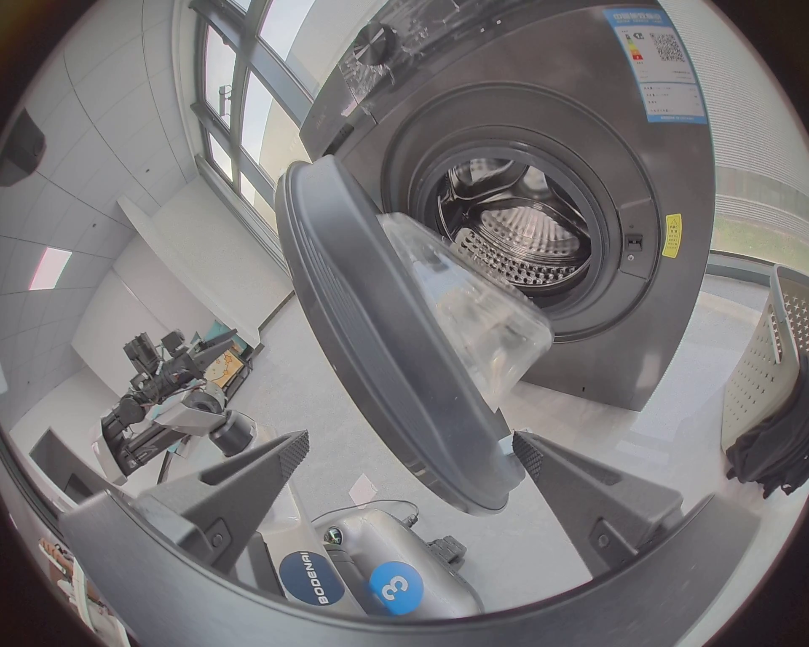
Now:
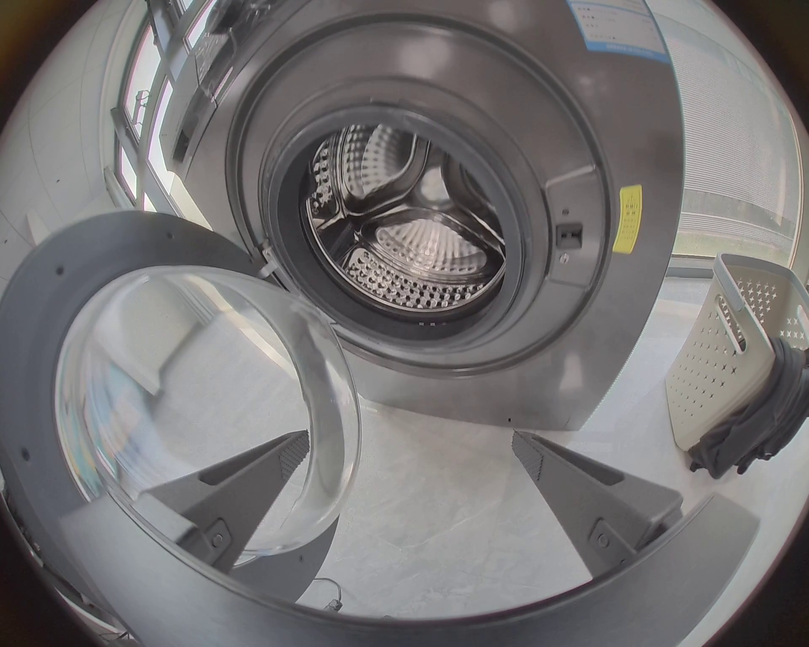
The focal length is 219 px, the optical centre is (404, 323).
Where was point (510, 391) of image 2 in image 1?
[586, 360]
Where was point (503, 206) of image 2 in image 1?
[589, 218]
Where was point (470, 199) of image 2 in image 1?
[564, 196]
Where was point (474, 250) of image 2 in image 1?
[568, 235]
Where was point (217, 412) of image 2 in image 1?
[317, 362]
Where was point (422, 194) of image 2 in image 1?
[525, 184]
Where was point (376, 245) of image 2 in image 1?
[480, 226]
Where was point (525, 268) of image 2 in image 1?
[603, 261]
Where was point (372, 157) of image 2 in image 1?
hidden
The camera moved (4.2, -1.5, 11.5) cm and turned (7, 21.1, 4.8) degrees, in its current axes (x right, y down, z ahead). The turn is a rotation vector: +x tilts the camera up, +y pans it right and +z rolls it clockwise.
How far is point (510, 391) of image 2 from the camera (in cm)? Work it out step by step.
In image 1: (586, 360)
Lens distortion: too large to triangulate
Depth ≈ 32.8 cm
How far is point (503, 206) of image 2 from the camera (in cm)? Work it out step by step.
In image 1: (589, 218)
Lens distortion: too large to triangulate
Depth ≈ 14.8 cm
